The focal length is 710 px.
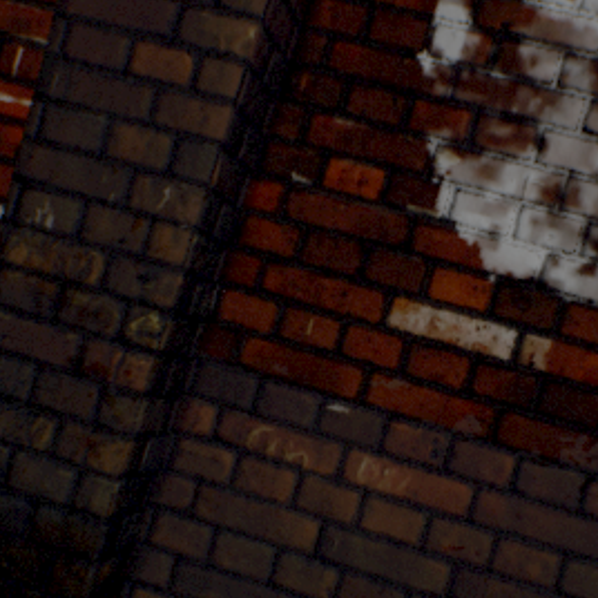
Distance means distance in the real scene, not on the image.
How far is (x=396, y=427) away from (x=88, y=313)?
2.34 feet

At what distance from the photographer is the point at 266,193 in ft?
5.83

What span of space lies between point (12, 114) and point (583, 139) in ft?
4.37

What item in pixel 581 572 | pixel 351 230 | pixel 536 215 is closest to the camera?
pixel 581 572

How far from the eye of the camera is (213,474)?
5.60 ft

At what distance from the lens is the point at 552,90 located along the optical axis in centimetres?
162

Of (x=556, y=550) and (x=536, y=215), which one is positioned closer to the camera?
(x=556, y=550)

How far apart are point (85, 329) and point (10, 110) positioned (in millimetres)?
593

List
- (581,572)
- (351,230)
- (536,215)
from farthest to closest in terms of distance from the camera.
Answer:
(351,230)
(536,215)
(581,572)

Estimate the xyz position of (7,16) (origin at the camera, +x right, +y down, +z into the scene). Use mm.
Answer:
(-662, -652, 1909)

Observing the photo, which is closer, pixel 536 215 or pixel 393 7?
pixel 536 215

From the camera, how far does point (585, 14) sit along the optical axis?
5.34ft

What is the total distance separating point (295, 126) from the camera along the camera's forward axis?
178cm

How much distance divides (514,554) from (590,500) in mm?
207

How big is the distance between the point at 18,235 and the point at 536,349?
117cm

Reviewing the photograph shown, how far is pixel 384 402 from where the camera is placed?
5.32 feet

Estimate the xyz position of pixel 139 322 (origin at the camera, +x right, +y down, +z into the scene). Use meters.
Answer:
(-0.33, 0.06, 1.61)

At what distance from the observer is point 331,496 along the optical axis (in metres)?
1.62

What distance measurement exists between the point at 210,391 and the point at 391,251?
542 mm

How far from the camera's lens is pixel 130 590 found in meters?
1.72

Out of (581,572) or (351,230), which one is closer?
(581,572)

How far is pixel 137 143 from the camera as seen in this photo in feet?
5.45

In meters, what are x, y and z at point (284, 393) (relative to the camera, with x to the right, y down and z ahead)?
(-0.03, 0.23, 1.69)
